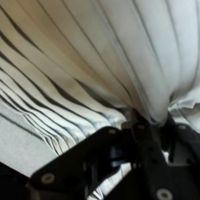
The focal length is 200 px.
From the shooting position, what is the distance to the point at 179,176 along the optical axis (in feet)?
0.285

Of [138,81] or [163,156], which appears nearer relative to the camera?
[163,156]

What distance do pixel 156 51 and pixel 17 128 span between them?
0.266m

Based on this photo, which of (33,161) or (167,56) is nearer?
(167,56)

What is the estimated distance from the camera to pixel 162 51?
12.9cm

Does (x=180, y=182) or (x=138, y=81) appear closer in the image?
(x=180, y=182)

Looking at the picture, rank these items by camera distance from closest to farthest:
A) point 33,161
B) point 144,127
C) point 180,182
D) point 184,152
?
point 180,182
point 184,152
point 144,127
point 33,161

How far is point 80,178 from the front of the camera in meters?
0.089

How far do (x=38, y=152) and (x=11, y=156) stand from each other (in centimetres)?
8.0

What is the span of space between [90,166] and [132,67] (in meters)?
0.067

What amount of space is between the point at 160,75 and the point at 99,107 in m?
0.057

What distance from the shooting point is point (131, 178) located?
0.283 feet

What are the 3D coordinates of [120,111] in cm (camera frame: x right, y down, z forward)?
(1.7, 0.9, 16.5)

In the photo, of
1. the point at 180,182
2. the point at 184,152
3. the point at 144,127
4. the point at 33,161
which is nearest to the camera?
the point at 180,182

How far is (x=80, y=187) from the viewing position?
0.288 feet

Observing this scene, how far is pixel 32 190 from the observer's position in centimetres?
7.8

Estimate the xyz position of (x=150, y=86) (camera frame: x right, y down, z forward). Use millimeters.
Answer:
(34, -9, 137)

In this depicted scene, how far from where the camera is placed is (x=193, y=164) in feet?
0.303

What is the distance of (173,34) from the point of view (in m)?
0.125

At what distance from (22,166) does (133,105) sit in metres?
0.350

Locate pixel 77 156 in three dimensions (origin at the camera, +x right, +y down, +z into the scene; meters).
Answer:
(-0.011, 0.027, 0.098)

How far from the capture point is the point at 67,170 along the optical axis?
0.295 ft

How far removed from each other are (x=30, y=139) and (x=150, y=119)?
0.245 m
